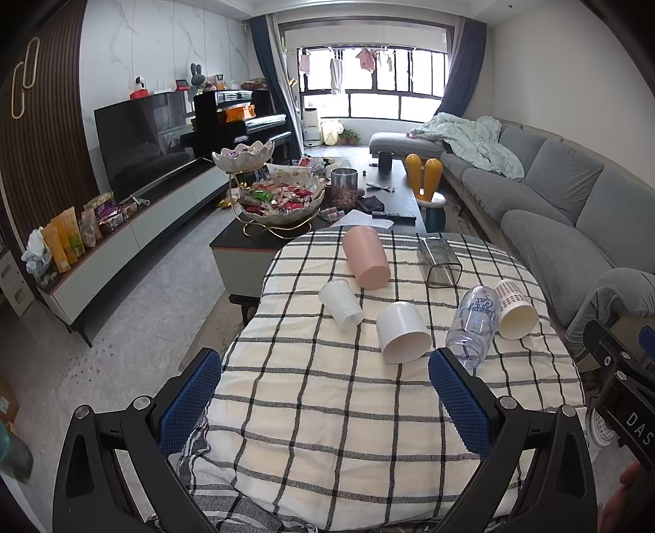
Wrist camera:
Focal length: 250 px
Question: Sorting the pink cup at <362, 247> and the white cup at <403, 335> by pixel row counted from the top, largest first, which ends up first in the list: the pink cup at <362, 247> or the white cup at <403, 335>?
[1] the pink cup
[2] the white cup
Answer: 2

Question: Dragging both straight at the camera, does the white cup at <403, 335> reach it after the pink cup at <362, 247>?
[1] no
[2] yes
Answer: 1

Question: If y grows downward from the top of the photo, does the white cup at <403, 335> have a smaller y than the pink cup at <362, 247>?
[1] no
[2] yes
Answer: 1

